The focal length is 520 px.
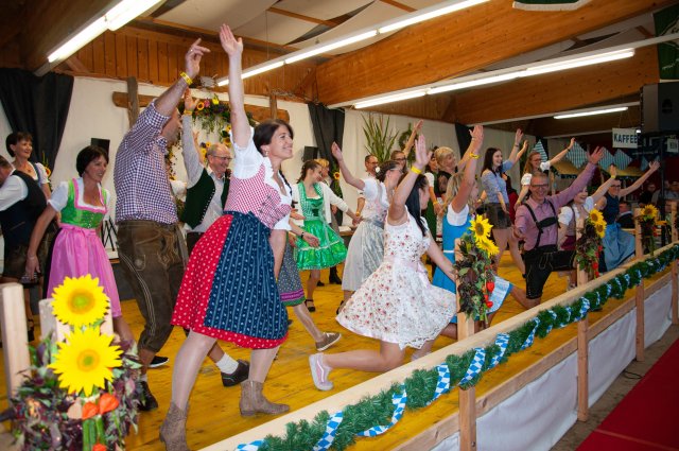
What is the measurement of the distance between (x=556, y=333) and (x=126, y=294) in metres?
4.94

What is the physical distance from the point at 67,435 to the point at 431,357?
1.22m

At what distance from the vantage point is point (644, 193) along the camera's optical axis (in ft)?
43.6

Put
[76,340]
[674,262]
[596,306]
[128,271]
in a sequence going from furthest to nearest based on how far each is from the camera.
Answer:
1. [674,262]
2. [596,306]
3. [128,271]
4. [76,340]

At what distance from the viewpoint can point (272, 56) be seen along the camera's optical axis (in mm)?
9508

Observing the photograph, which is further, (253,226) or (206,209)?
(206,209)

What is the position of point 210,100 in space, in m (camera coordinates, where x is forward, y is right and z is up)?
(7.87, -1.95, 1.90)

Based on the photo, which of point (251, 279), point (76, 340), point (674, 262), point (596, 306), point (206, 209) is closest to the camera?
point (76, 340)

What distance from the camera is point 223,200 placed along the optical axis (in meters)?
3.71

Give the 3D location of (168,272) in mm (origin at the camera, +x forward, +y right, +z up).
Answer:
(2600, -857, -234)

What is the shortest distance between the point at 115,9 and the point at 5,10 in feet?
9.92

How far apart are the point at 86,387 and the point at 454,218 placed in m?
2.91

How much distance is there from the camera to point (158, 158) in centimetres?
260

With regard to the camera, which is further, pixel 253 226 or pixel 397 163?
pixel 397 163

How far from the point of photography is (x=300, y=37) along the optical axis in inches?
344

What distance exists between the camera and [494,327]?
2.28 meters

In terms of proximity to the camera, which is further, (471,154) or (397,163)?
(397,163)

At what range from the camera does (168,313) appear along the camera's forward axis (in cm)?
253

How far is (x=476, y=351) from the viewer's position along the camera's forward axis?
1.97 m

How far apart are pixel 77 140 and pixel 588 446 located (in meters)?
6.91

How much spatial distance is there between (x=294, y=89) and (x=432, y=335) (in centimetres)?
783

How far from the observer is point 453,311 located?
9.68ft

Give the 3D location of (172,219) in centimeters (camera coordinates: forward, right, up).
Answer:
(263, -85, 3)
